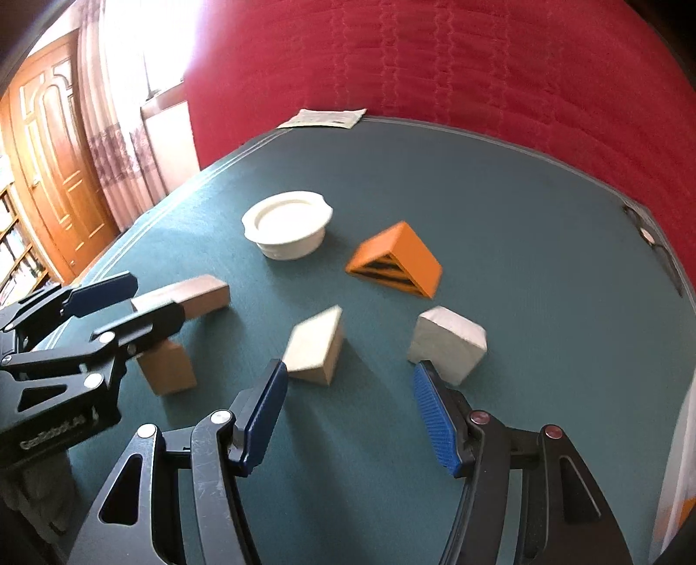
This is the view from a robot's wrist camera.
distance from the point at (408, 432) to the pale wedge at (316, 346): 0.059 metres
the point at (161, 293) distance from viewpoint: 0.126 metres
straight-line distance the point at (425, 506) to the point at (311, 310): 0.121 metres
